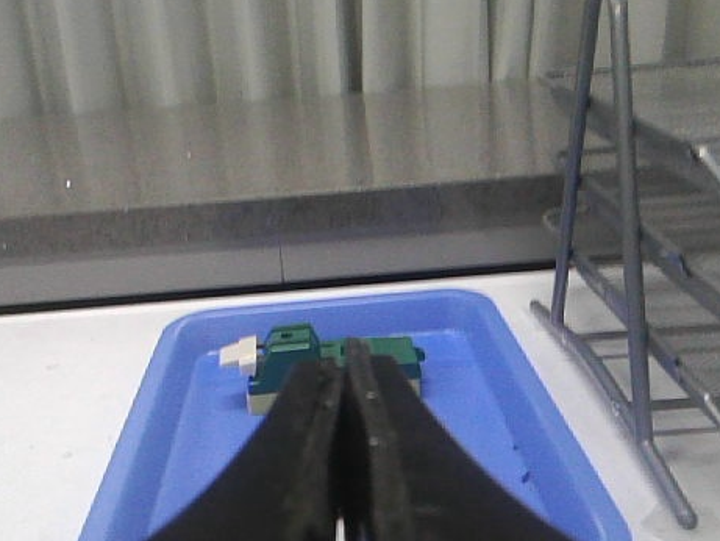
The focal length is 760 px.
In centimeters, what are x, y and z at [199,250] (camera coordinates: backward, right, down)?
(-73.1, -15.4, -1.9)

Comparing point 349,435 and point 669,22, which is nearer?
point 349,435

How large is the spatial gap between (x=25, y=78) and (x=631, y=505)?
1237 mm

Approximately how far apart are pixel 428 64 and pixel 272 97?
0.27m

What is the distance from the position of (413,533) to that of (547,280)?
2.221 feet

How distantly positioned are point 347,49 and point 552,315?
2.640 feet

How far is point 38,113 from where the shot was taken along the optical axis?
52.74 inches

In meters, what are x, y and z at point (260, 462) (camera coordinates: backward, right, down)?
(-0.087, -0.011, 0.021)

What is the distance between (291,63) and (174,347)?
83.4 centimetres

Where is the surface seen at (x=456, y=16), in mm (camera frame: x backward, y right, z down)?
(-1263, 161, -423)

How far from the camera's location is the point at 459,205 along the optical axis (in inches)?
28.54

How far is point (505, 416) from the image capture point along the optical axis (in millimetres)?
508

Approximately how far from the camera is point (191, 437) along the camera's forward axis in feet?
1.69

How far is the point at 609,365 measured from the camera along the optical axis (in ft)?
1.88

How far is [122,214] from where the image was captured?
2.324ft

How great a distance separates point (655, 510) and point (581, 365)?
16.3 centimetres

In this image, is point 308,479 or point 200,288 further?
point 200,288

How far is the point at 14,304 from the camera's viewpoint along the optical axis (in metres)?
0.74

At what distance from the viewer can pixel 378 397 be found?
10.3 cm

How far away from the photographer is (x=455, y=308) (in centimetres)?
63.3

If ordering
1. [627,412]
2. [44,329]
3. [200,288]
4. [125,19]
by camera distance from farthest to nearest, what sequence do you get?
[125,19]
[200,288]
[44,329]
[627,412]

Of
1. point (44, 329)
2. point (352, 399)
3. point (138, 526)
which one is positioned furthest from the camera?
point (44, 329)

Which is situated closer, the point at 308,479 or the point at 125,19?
the point at 308,479
